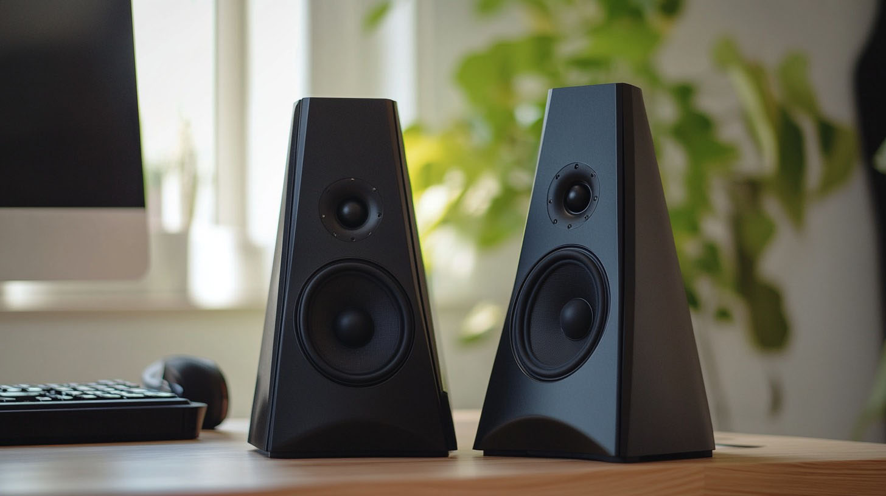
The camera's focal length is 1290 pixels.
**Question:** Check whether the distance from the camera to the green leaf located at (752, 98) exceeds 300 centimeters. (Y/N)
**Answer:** N.

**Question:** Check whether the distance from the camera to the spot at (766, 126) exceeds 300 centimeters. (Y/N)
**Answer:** N.

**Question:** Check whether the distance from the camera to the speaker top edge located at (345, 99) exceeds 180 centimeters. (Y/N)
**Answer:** N.

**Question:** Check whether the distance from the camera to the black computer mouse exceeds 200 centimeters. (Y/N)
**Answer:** N.

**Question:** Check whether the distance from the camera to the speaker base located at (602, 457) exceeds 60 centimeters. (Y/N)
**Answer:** Y.

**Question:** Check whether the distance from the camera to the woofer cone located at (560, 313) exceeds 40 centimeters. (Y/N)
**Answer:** Y.

